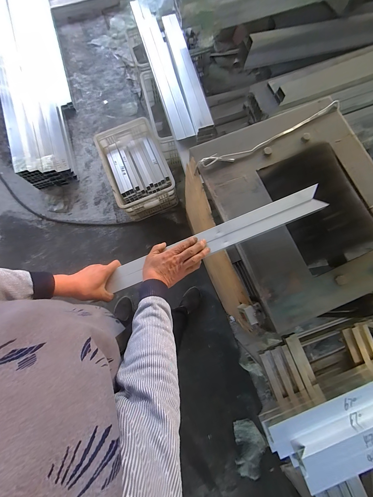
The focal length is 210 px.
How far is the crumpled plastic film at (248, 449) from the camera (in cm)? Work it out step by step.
Endpoints: (249, 419), (253, 480)
True size ≈ 33.8 cm
Size in the image = √((253 - 249)² + (480 - 419)²) = 61 px
Depth = focal length · true size / size in the image = 210 · 33.8 / 61 = 116.4 cm
